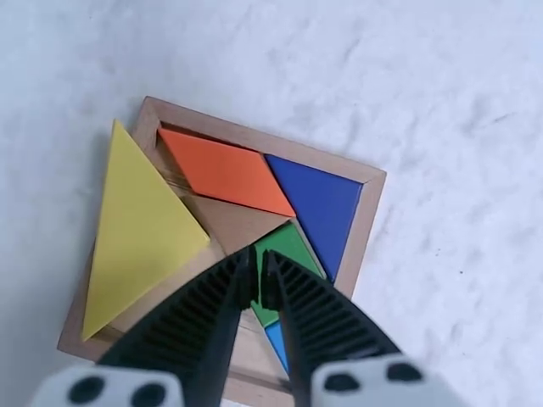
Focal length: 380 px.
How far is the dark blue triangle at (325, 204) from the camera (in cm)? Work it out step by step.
Physical size ≈ 3.5 cm
Endpoints: (297, 219), (362, 185)
Size in pixels = sqrt((362 - 297)^2 + (219 - 185)^2) = 73 px
Distance = focal length * physical size / size in pixels = 380 * 3.5 / 73 = 18.2 cm
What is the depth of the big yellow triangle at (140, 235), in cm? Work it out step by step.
Physical size ≈ 4.9 cm
Endpoints: (97, 229), (207, 246)
Size in pixels = sqrt((207 - 97)^2 + (246 - 229)^2) = 111 px
Distance = focal length * physical size / size in pixels = 380 * 4.9 / 111 = 16.8 cm
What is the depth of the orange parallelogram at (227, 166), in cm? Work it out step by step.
Physical size ≈ 2.6 cm
Endpoints: (220, 199), (233, 145)
Size in pixels = sqrt((233 - 220)^2 + (199 - 145)^2) = 56 px
Distance = focal length * physical size / size in pixels = 380 * 2.6 / 56 = 17.6 cm
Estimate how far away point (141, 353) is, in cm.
8.5
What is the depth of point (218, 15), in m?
0.196
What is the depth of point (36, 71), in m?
0.195
